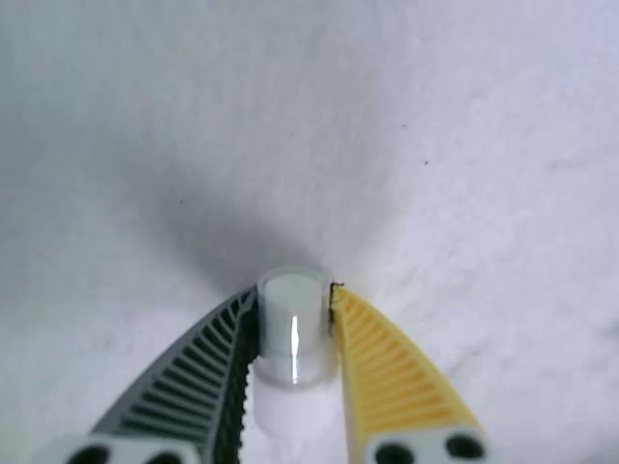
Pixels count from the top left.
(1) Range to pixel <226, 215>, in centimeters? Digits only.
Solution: 12.0
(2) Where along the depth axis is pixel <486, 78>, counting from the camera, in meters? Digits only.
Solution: 0.119
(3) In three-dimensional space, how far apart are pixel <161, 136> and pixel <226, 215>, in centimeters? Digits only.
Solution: 2.6
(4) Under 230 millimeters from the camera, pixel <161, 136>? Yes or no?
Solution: Yes.
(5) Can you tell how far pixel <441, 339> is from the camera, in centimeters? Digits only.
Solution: 13.7
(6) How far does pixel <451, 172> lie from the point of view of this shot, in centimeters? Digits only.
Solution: 12.4
